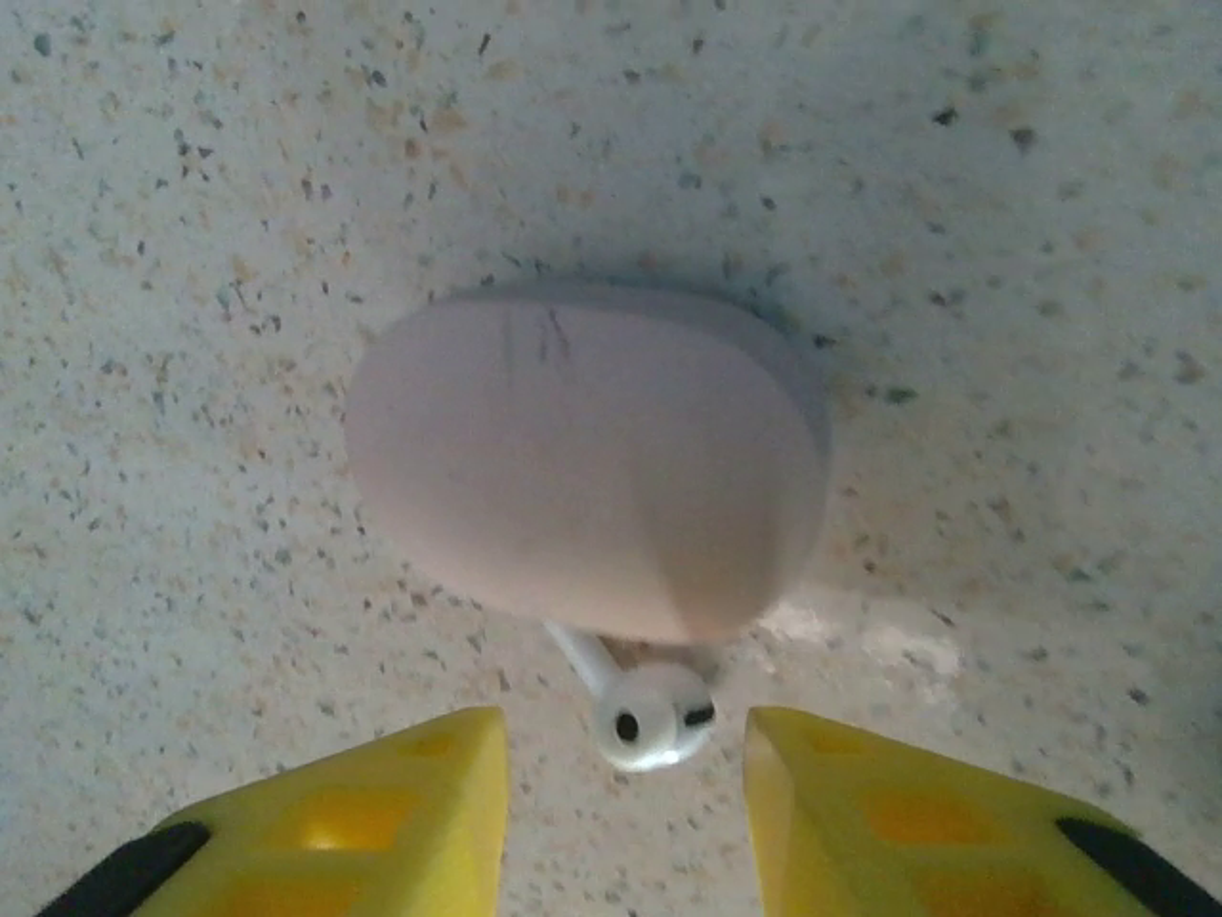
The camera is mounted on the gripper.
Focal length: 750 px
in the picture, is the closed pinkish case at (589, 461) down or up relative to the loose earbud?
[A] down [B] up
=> B
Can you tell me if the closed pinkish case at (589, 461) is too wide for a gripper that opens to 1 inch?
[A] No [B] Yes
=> B
